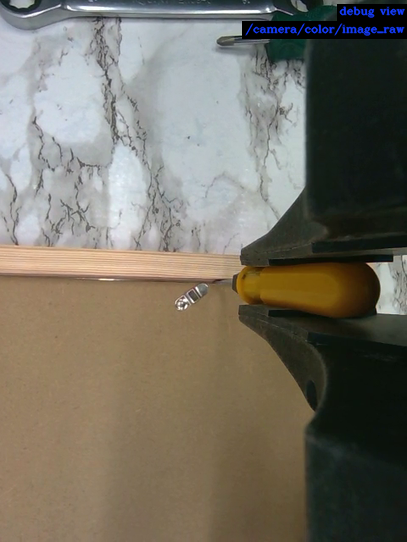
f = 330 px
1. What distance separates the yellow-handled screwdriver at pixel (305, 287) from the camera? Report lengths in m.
0.079
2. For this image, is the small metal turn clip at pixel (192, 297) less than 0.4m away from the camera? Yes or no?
yes
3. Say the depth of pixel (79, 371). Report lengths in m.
0.188
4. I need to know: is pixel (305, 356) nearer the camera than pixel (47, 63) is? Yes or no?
yes
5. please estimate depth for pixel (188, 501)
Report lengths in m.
0.190
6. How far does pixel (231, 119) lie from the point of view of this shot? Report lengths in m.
0.239
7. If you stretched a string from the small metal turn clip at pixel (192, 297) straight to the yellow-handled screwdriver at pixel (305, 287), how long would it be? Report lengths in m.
0.132
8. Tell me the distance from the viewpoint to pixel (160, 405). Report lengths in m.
0.194
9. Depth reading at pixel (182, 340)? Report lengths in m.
0.202
